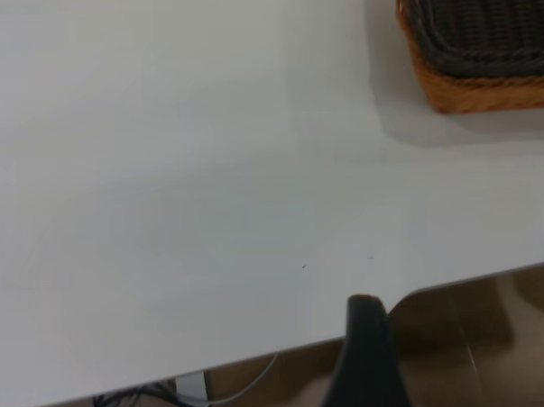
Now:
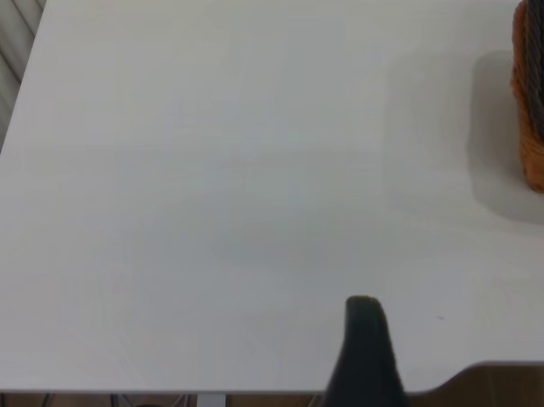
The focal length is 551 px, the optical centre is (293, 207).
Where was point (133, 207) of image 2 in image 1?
[45, 214]
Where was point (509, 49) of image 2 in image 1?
out of view
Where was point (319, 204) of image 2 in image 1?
[236, 171]
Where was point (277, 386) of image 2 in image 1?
[229, 358]
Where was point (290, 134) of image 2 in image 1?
[192, 103]
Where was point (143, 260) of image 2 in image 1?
[68, 266]
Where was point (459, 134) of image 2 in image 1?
[359, 70]
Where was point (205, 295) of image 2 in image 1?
[140, 287]
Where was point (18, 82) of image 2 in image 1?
out of view
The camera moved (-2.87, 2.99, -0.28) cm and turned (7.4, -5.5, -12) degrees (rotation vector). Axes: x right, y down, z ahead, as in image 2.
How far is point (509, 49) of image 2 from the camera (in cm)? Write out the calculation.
Same point in image 1: out of view, so can't triangulate
Estimated depth ~ 61.7 cm
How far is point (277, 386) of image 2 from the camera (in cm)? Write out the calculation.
Same point in image 1: (229, 358)
Lens distortion: small
Corrected for the turn = (229, 358) rotated by (-7.4, 5.5, 12) degrees = (242, 423)
Disparity in y = 423 - 386 = 37 px
Pixels from centre = 423 - 207 = 216 px
Depth = (focal length * move down - pixels from centre * move ahead) / disparity = (551 * 2.99 - 216 * (-0.28)) / 37 = (1647.49 - (-60.48)) / 37 = 1707.97 / 37 = 46.2 cm
